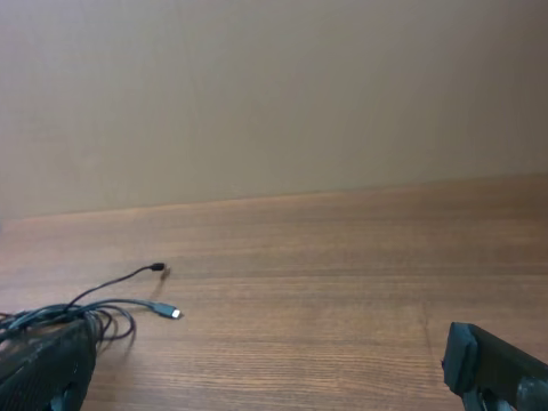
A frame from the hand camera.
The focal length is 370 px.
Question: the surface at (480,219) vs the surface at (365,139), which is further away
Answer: The surface at (365,139)

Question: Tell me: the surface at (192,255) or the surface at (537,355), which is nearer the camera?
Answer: The surface at (537,355)

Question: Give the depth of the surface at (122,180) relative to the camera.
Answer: 0.684 m

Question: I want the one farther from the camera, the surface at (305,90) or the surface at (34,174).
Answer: The surface at (34,174)

